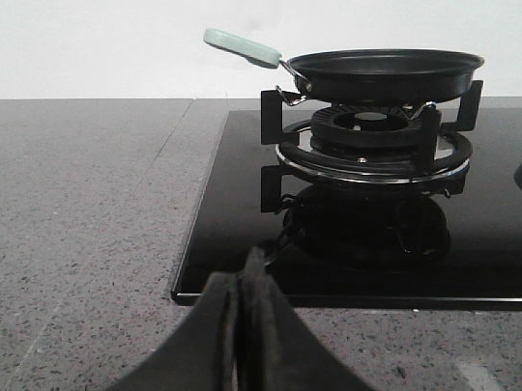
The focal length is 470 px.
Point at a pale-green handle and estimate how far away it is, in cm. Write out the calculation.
Location: (257, 52)
Edges: (205, 34), (279, 61)
Apparent span = √((279 − 205)² + (61 − 34)²) = 79 px
Actual span ≈ 6.2 cm
Depth = focal length × actual span / apparent span = 470 × 6.2 / 79 = 36.9 cm
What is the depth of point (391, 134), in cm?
39.9
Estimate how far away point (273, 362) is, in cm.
7.8
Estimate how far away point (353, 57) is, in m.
0.493
